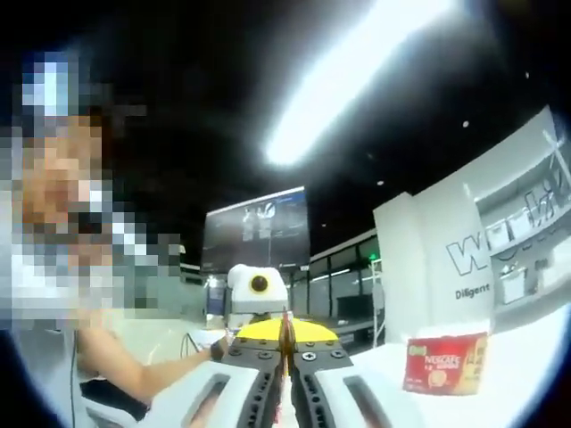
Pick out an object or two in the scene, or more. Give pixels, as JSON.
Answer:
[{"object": "pouch", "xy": [285, 328]}]

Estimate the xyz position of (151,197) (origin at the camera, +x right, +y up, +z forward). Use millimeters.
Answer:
(-2416, 591, 2732)

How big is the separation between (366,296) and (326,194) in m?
2.083

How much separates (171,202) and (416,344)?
3599mm

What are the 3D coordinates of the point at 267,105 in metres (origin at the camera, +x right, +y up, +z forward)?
(-0.182, 1.217, 1.546)

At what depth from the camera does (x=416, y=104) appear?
125.2 centimetres

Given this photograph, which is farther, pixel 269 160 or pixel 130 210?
pixel 130 210

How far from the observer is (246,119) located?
168.0 centimetres

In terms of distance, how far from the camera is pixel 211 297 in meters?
4.792

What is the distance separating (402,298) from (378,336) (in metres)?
0.730

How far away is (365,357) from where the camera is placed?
2.374 ft

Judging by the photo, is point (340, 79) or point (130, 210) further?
point (130, 210)

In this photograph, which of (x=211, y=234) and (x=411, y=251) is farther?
(x=411, y=251)

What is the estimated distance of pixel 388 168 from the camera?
2149mm

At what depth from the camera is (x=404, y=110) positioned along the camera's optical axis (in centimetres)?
136.0

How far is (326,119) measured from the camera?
1660 millimetres

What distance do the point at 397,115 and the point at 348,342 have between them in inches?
109.22

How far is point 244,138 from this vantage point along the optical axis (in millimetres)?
1918
